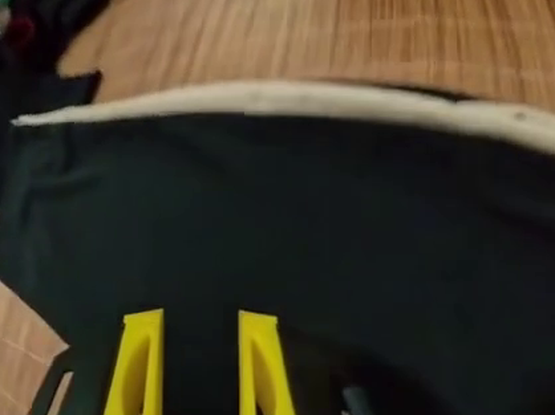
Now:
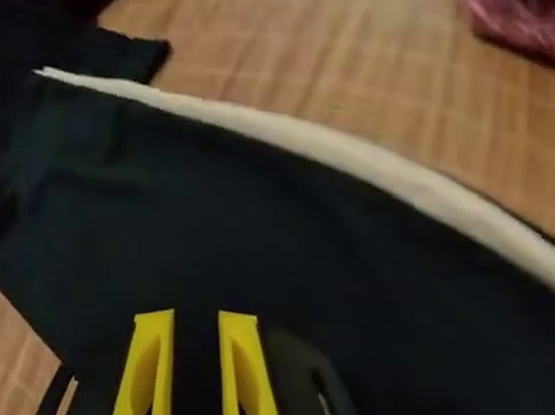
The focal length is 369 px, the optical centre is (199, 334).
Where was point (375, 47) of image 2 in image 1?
[236, 10]
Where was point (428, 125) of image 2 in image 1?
[277, 50]
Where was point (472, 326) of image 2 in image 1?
[321, 182]
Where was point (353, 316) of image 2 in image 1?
[222, 210]
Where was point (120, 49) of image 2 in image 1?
[65, 86]
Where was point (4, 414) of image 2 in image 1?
[18, 377]
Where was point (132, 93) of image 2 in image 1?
[71, 116]
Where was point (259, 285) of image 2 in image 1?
[158, 215]
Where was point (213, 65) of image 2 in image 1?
[128, 75]
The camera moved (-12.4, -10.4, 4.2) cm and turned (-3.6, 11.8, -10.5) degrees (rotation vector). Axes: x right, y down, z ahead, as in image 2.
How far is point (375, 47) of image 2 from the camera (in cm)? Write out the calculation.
In image 1: (236, 10)
Lens distortion: too large to triangulate
Depth by eye ≈ 26.9 cm
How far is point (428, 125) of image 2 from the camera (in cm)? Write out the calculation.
In image 1: (277, 50)
Lens distortion: too large to triangulate
Depth by eye ≈ 24.5 cm
